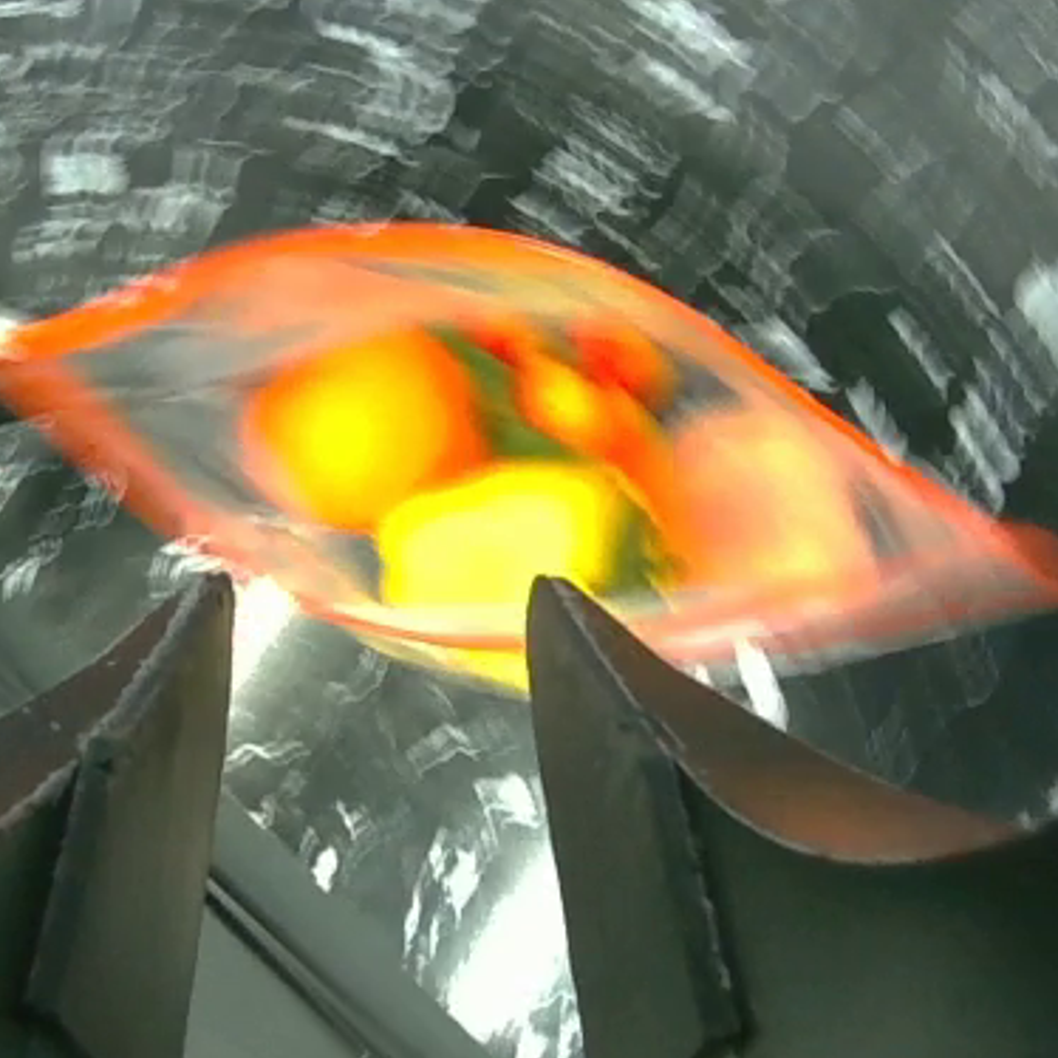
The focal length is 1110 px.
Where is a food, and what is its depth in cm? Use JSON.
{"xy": [363, 425], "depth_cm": 36.0}
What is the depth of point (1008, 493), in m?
0.422
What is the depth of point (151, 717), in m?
0.096
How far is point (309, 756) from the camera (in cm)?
47.0
